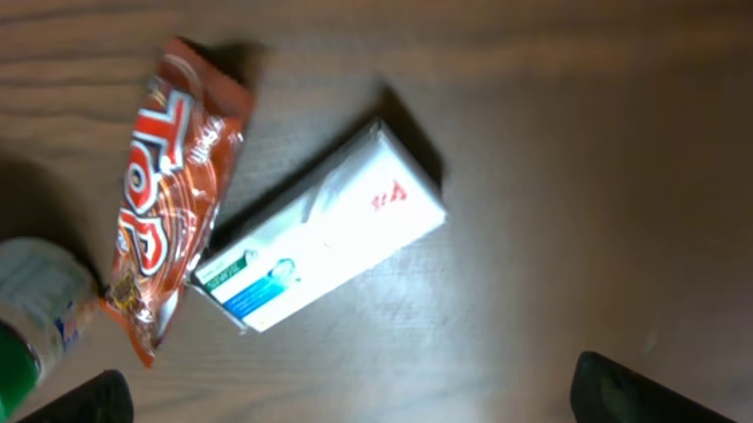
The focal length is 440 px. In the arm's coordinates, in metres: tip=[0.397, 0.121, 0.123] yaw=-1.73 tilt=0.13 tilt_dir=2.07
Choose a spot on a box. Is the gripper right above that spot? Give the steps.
Box: pixel (364, 207)
Where the gripper would land: (368, 197)
Gap right in the image ≈ -0.001 m
Gap up in the image ≈ -0.004 m
Image right, in the arm's axes = (cos(yaw), sin(yaw)) = (cos(-1.73), sin(-1.73)) = (-0.159, -0.987)
Image up, in the arm's axes = (-sin(yaw), cos(yaw)) = (0.987, -0.159)
Move = gap right × image right + gap up × image up = -0.001 × (-0.159, -0.987) + (-0.004) × (0.987, -0.159) = (-0.004, 0.002) m
Target = tip + move = (0.397, 0.121) + (-0.004, 0.002) = (0.393, 0.123) m
Distance to move = √((-0.004)² + 0.002²) = 0.004 m
Lined up (within 0.02 m)? 0.004 < 0.02, so yes
